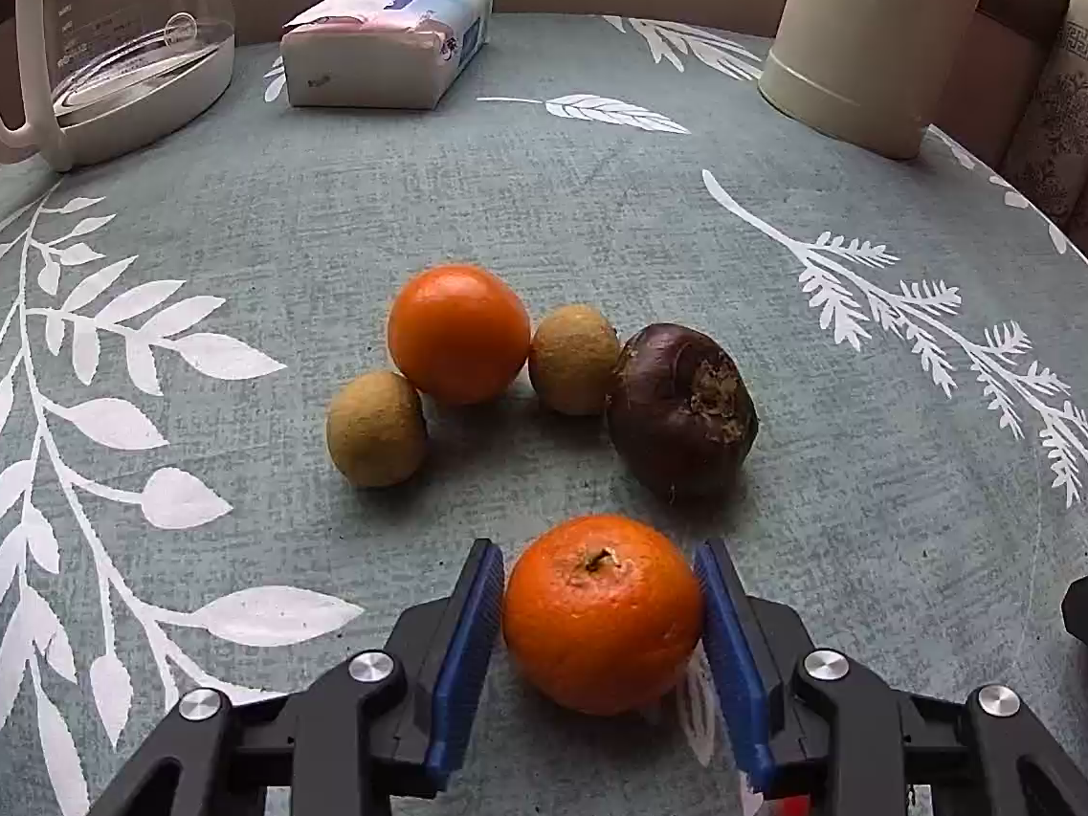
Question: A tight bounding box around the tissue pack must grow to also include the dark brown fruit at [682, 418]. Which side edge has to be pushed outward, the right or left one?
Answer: right

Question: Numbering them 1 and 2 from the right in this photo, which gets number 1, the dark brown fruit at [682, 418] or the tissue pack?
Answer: the dark brown fruit

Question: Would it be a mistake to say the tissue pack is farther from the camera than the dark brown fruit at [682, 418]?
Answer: no

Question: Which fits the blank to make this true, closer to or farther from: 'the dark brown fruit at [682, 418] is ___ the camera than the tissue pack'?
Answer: closer to

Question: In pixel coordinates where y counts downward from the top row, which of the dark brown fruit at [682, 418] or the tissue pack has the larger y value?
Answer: the dark brown fruit

